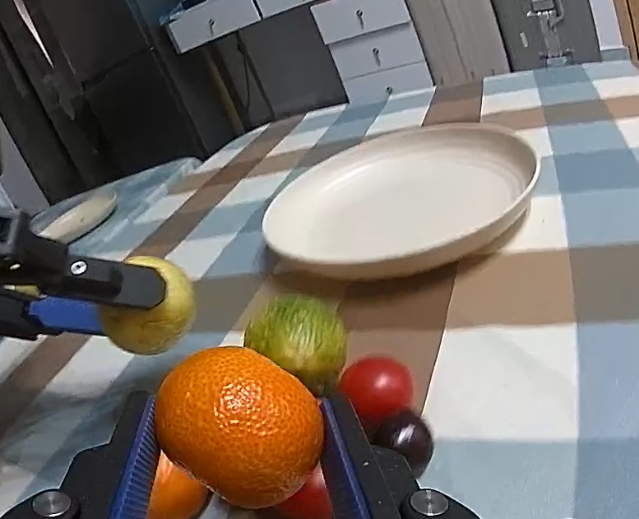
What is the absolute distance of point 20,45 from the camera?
221.2 centimetres

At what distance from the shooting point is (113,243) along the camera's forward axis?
0.528 metres

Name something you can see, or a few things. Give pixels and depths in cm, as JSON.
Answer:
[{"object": "orange", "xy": [238, 426], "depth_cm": 10.0}]

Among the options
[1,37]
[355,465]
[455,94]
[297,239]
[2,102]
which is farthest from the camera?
[2,102]

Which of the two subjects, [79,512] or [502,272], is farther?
[502,272]

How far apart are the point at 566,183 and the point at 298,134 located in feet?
1.300

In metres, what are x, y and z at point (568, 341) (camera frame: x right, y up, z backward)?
(0.112, -0.034, -0.204)

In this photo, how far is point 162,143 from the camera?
224.4 centimetres

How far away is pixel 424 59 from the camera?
5.640 feet

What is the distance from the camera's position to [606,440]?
15.6 cm

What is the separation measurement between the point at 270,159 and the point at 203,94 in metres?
1.806

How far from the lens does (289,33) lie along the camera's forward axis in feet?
7.353

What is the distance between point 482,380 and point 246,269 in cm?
20.6

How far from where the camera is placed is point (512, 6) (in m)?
1.482

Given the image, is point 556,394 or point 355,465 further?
point 556,394

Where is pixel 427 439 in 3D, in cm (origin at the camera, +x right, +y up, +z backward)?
(4.0, -6.3, -17.0)

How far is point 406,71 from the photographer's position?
1775 millimetres

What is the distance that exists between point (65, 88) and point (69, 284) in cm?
261.5
